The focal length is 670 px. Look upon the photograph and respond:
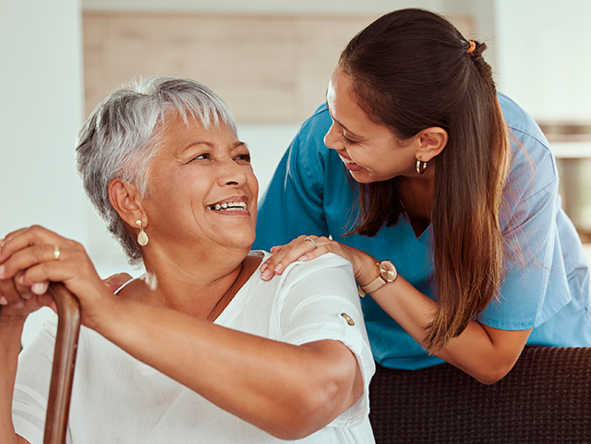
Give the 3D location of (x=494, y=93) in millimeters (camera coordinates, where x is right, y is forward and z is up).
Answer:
(363, 1241, 234)

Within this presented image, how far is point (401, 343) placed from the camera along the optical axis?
1.51 m

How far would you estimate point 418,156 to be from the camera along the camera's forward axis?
127cm

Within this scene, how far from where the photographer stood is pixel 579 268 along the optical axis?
5.48 feet

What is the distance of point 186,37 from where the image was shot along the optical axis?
3682 mm

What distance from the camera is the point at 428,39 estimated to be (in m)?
1.17

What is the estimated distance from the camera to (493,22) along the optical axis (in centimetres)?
394

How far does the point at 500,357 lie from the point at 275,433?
672mm

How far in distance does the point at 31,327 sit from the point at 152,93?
1.71 meters

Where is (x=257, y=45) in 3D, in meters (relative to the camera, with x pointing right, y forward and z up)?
(-0.22, 3.77, 0.99)

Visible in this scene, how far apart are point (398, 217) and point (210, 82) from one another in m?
2.51

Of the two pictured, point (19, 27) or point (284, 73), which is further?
point (284, 73)

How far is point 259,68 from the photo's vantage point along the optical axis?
3789mm

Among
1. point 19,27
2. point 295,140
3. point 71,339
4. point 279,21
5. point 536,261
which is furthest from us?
point 279,21

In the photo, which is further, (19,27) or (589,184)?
(589,184)

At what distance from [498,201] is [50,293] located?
0.81 meters

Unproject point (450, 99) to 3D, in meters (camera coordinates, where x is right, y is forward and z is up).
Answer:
(0.27, 1.18, 0.21)

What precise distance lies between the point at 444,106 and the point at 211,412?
65 centimetres

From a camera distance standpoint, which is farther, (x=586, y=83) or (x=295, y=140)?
(x=586, y=83)

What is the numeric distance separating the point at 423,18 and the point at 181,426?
0.80 m

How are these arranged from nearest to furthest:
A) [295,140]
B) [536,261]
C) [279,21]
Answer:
[536,261], [295,140], [279,21]

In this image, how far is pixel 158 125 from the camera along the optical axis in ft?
3.92

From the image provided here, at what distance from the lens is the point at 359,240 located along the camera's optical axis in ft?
5.04
